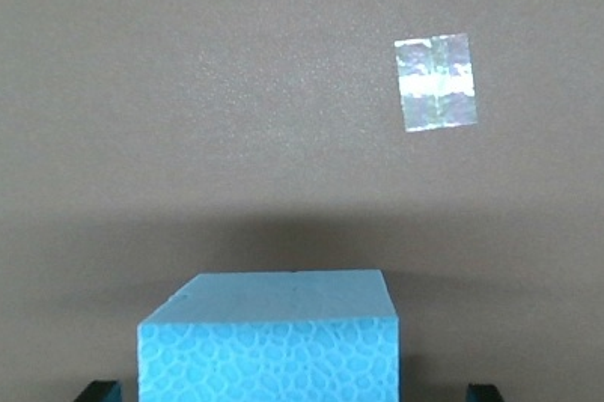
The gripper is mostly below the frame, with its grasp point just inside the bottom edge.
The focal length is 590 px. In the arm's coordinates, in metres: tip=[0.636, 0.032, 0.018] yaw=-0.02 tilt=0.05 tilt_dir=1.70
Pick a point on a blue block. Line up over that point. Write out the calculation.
Blue block: at (270, 371)
Going straight down, the gripper lands at: (296, 395)
Offset right in the image: about -0.002 m
Offset up in the image: about 0.020 m
Image right, in the arm's axes = (cos(yaw), sin(yaw)) = (cos(-0.02), sin(-0.02)) = (1.000, -0.020)
Image up, in the arm's axes = (-sin(yaw), cos(yaw)) = (0.020, 1.000)
Move = offset right * image right + offset up * image up = -0.002 * (1.000, -0.020) + 0.020 * (0.020, 1.000) = (-0.002, 0.020) m
New position = tip + move = (0.636, 0.032) + (-0.002, 0.020) = (0.634, 0.052) m
Length of the move = sqrt((-0.002)^2 + 0.020^2) = 0.02010 m
Lined up to begin with (within 0.02 m)? 0.02010 >= 0.02, so no
